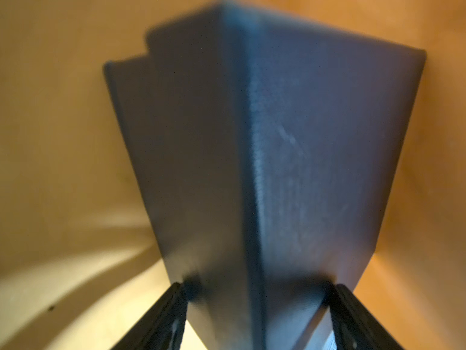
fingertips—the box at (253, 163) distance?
About 7.4 centimetres

